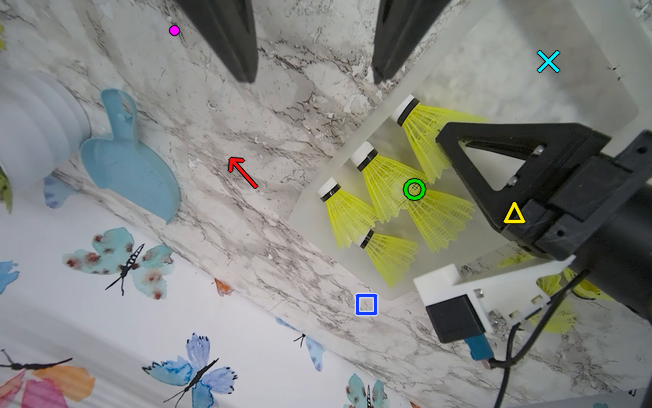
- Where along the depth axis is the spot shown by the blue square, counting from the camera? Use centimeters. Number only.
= 43.2
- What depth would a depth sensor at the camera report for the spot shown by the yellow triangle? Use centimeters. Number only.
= 14.2
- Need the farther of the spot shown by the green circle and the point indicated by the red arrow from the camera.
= point indicated by the red arrow
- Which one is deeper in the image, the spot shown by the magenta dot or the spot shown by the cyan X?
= spot shown by the magenta dot
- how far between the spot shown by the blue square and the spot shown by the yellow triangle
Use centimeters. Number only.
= 33.1
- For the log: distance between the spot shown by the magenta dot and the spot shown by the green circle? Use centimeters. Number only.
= 27.9
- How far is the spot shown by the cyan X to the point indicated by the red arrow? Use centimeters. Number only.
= 32.9
